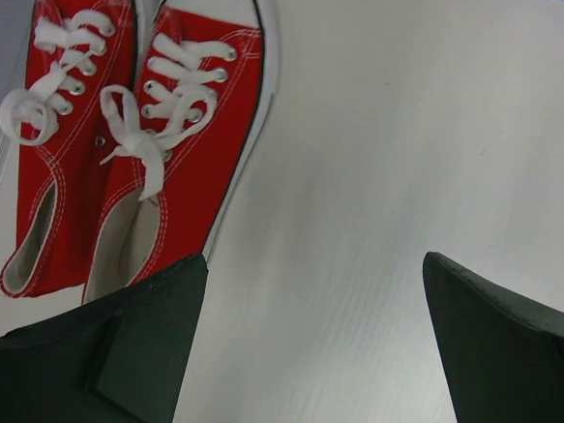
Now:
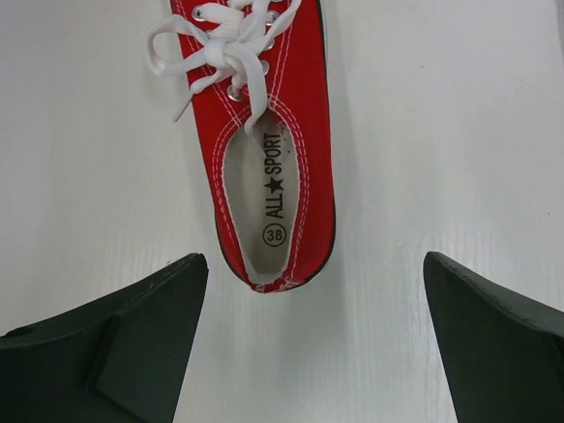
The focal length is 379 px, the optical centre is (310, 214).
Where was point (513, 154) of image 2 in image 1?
out of view
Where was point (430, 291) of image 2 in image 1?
on the gripper
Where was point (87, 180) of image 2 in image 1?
[362, 295]
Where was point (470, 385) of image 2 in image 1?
on the gripper
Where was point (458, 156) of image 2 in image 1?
out of view
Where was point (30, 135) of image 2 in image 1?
[325, 241]
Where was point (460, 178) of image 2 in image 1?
out of view
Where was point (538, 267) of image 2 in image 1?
out of view
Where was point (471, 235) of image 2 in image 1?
out of view
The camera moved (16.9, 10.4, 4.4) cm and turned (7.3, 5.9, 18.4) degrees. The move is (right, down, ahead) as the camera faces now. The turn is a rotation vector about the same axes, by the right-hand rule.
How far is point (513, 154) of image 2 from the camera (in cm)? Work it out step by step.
Match in image 1: out of view, so can't triangulate
Estimated depth ≈ 23.3 cm
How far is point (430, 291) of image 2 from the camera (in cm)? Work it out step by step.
Match in image 1: it moves with the camera, so can't triangulate
Estimated depth ≈ 14.1 cm
